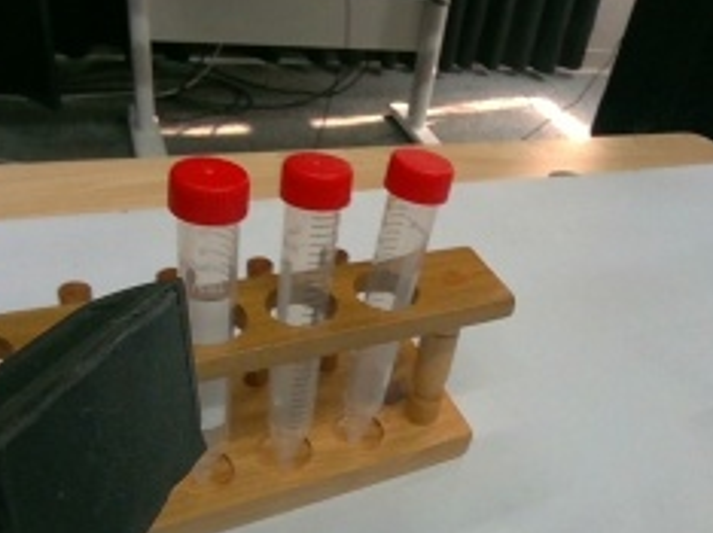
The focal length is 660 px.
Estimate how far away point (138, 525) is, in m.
0.074
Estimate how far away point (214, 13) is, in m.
1.553
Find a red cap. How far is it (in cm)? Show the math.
Location: (208, 181)
Edges: (169, 190), (248, 190)
Apparent size = 248 - 169 = 79 px
True size ≈ 2.0 cm
Distance = focal length · true size / apparent size = 660 · 2.0 / 79 = 16.7 cm
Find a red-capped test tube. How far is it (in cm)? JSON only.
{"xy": [418, 172], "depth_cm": 20.2}
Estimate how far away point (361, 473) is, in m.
0.256
